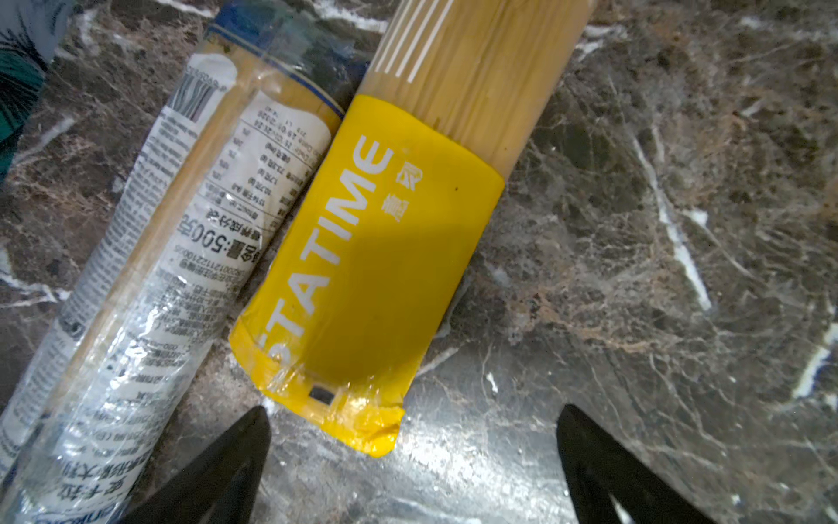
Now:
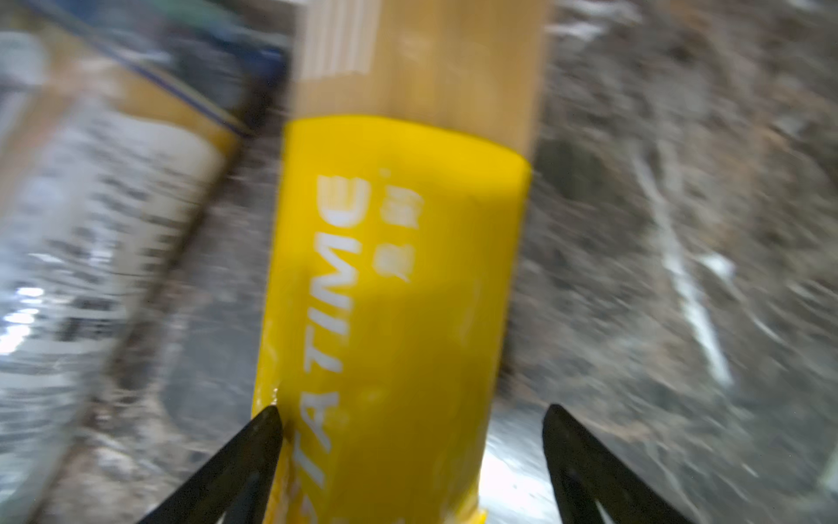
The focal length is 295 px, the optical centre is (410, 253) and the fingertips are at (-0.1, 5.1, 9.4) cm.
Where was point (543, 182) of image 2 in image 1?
[561, 155]
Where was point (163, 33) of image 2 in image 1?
[305, 52]
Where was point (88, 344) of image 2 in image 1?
[241, 263]
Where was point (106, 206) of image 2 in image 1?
[267, 164]
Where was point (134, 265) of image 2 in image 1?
[274, 208]
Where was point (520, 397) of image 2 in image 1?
[546, 318]
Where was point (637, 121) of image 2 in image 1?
[632, 111]
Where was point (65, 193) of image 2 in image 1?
[245, 154]
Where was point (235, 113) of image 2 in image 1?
[341, 105]
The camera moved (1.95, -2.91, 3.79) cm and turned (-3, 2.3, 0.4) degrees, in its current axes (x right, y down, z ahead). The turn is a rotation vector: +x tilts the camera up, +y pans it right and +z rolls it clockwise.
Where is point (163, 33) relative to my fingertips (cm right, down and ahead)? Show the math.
Match in image 1: (305, 52)
Lens distortion: small
Without the rotation = (305, 52) rotated by (3, -2.3, -0.4) degrees = (286, 26)
Parallax in x = 286 - 163 = 123 px
Pixels from centre = 286 - 410 = -124 px
Depth = (focal length * move right - pixels from centre * move ahead) / parallax = (295 * 1.95 - (-124) * 3.79) / 123 = (575.25 - (-469.96)) / 123 = 1045.21 / 123 = 8.5 cm
Right of the camera: about -7.1 cm
Down from the camera: about -5.9 cm
Offset = (right, down, depth) - fingertips = (-7.1, -5.9, 8.5) - (-0.1, 5.1, 9.4) = (-7.0, -11.0, -0.9) cm
If I closed now, would that point be between the fingertips? no
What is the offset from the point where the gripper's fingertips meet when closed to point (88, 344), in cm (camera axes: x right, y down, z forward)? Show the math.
Match in image 1: (241, 263)
Lens distortion: small
Without the rotation = (241, 263) rotated by (3, -2.3, -0.4) degrees = (225, 249)
Parallax in x = 225 - 88 = 137 px
Pixels from centre = 225 - 410 = -185 px
Depth = (focal length * move right - pixels from centre * move ahead) / parallax = (295 * 1.95 - (-185) * 3.79) / 137 = (575.25 - (-701.15)) / 137 = 1276.4 / 137 = 9.3 cm
Right of the camera: about -10.2 cm
Down from the camera: about 2.7 cm
Offset = (right, down, depth) - fingertips = (-10.2, 2.7, 9.3) - (-0.1, 5.1, 9.4) = (-10.1, -2.4, -0.1) cm
If I closed now, would that point be between the fingertips? no
